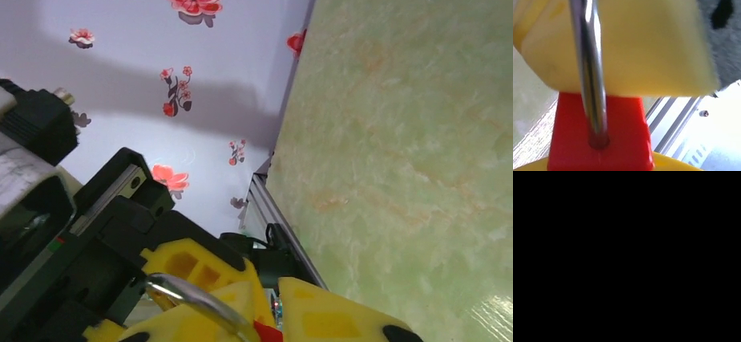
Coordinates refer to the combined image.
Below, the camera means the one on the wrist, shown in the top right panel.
Can you estimate how far the surface at x=712, y=165 is from the steel shackle at x=585, y=25 in cm?

43.0

I'd like to know the distance between the surface at x=587, y=152 and the surface at x=739, y=144. Give it in cm.

45.9

From this vantage point, how far off is the steel shackle at x=585, y=25 in cm?

4.4

